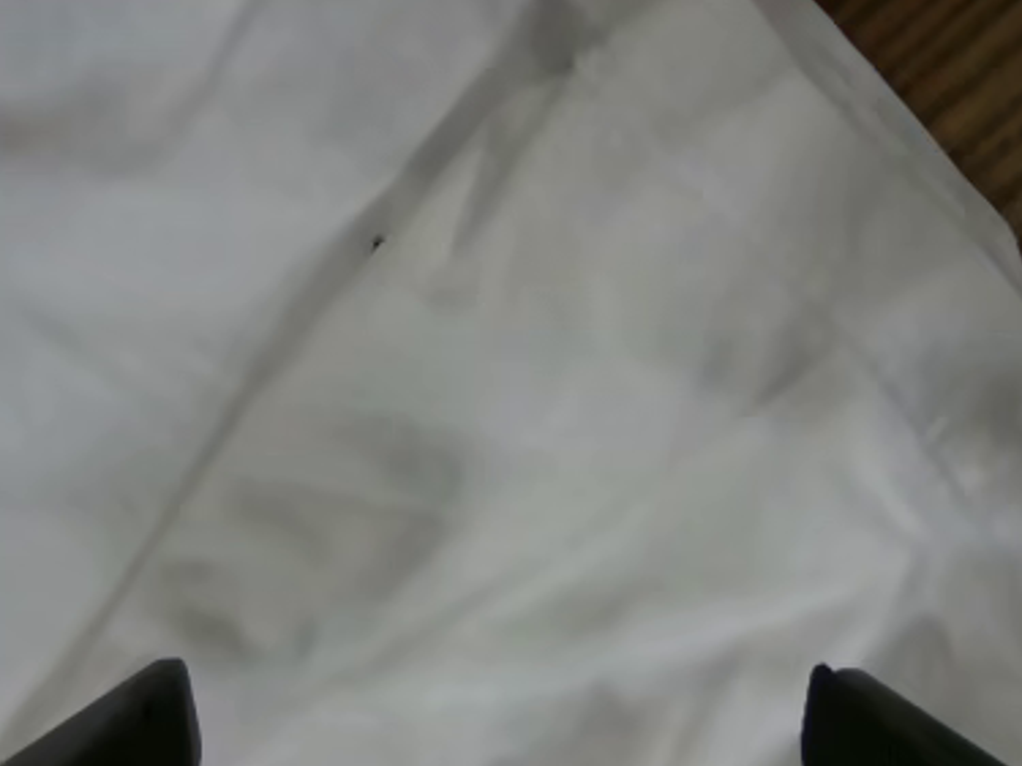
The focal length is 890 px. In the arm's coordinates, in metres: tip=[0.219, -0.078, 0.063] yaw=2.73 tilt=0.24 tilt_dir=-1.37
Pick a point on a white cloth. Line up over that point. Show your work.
White cloth: pixel (508, 478)
Going straight down, the gripper lands at: (577, 475)
Offset right in the image ≈ -0.013 m
Offset up in the image ≈ -0.001 m
Image right, in the arm's axes = (cos(yaw), sin(yaw)) = (cos(2.73), sin(2.73)) = (-0.916, 0.400)
Image up, in the arm's axes = (-sin(yaw), cos(yaw)) = (-0.400, -0.916)
Move = offset right · image right + offset up · image up = -0.013 · (-0.916, 0.400) + (-0.001) · (-0.400, -0.916) = (0.012, -0.004) m
New position = tip + move = (0.219, -0.078) + (0.012, -0.004) = (0.231, -0.082) m
Length of the move = √(0.012² + (-0.004)²) = 0.013 m
Lined up before moving (within 0.02 m)? 0.013 < 0.02, so yes
